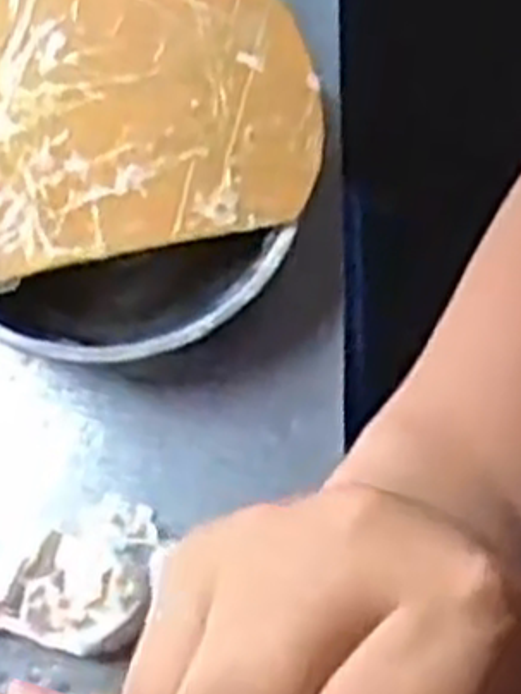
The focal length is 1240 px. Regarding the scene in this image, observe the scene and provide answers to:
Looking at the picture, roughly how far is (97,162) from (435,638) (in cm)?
46.9

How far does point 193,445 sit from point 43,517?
9.0cm

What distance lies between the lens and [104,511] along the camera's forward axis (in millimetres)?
667

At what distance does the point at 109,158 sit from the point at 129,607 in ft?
0.76

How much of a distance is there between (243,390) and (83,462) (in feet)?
0.32

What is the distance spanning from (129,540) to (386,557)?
444 millimetres

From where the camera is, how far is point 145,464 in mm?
679

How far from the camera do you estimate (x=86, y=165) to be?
0.64 meters

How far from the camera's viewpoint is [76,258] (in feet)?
2.10

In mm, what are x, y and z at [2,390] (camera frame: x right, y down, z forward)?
(-147, 25, 700)

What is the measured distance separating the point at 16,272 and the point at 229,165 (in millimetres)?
124

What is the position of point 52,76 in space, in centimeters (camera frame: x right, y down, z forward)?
(-11.2, -14.6, 65.6)

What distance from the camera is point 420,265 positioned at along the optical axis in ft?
4.31

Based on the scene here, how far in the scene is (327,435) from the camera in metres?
0.69

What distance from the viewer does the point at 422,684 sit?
0.21 m

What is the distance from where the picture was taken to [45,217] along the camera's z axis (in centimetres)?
63.6

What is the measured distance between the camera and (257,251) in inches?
25.80

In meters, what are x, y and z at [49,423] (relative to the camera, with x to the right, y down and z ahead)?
(-0.119, 0.043, 0.693)
